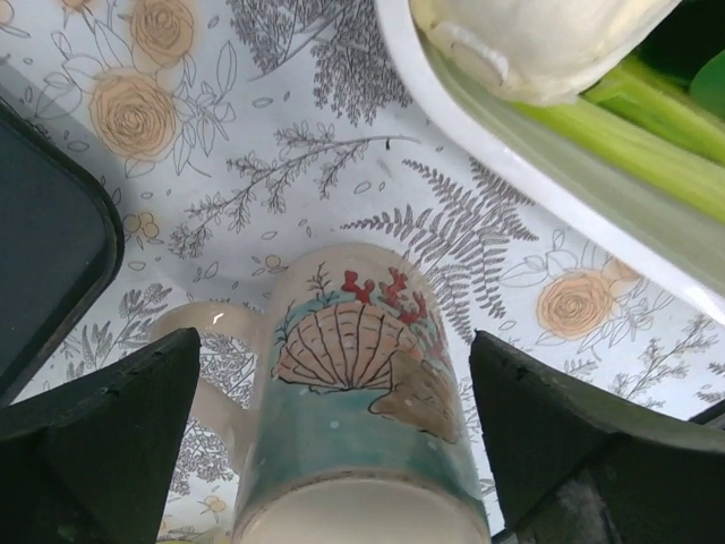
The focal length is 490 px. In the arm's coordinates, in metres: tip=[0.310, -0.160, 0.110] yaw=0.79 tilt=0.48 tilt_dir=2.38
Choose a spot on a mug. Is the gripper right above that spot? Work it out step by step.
Mug: at (348, 441)
Going straight down, the gripper lands at: (336, 241)
Error right in the picture ≈ 0.006 m
Error up in the picture ≈ -0.016 m
Picture right, in the arm's axes = (cos(yaw), sin(yaw)) = (cos(0.79), sin(0.79)) = (0.704, 0.710)
Picture up, in the arm's axes = (-sin(yaw), cos(yaw)) = (-0.710, 0.704)
Move = error right × picture right + error up × picture up = 0.006 × (0.704, 0.710) + (-0.016) × (-0.710, 0.704) = (0.016, -0.007) m
Goal = tip + move = (0.310, -0.160) + (0.016, -0.007) = (0.326, -0.167) m
Length of the move = √(0.016² + (-0.007)²) = 0.017 m
Lined up (within 0.02 m)? 0.017 < 0.02, so yes
